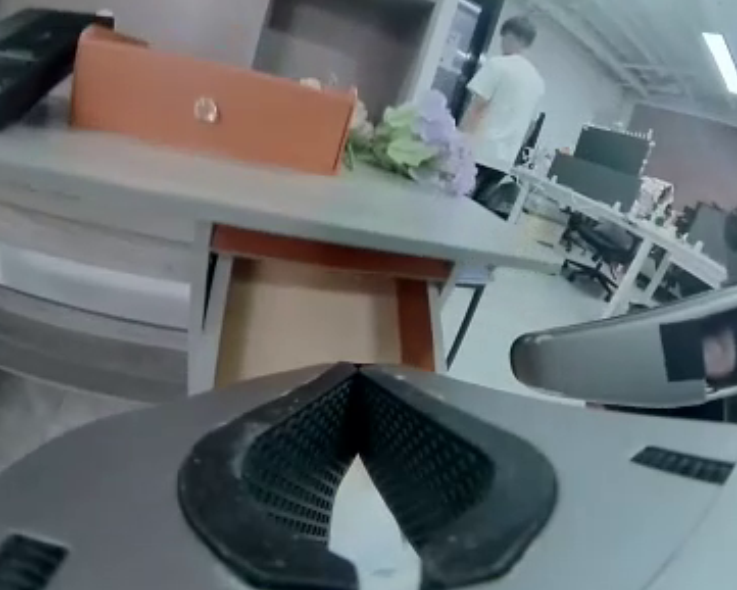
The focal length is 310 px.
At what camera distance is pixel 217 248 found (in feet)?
0.662

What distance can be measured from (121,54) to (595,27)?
184.16 inches

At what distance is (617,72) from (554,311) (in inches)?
149.26

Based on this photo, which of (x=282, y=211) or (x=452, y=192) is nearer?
(x=282, y=211)

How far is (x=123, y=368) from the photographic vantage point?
48.2 cm

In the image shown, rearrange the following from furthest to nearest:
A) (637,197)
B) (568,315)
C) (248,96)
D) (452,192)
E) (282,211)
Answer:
(568,315) > (637,197) > (452,192) > (248,96) > (282,211)

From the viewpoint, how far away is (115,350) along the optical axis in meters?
0.488

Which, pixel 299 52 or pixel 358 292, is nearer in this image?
pixel 358 292

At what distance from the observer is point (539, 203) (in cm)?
237.5

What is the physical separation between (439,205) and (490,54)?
3711 mm

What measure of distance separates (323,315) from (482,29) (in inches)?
151.28

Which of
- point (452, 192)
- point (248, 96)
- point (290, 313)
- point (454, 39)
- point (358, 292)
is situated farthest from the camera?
point (454, 39)

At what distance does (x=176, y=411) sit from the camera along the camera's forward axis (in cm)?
7.1

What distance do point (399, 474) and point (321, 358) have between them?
19.9cm

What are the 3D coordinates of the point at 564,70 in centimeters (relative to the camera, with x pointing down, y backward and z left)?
(-268.3, -284.3, -260.8)

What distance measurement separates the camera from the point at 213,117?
19.4 cm

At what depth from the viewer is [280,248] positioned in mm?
220

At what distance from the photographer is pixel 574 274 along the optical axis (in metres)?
2.683

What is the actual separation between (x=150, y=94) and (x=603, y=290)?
347.1 centimetres

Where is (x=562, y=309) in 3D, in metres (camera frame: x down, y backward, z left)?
(0.161, -2.071, -1.388)

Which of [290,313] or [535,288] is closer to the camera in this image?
[290,313]

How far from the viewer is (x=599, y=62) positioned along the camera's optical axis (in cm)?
284.1

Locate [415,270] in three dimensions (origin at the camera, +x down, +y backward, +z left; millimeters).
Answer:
(-21, -269, -41)
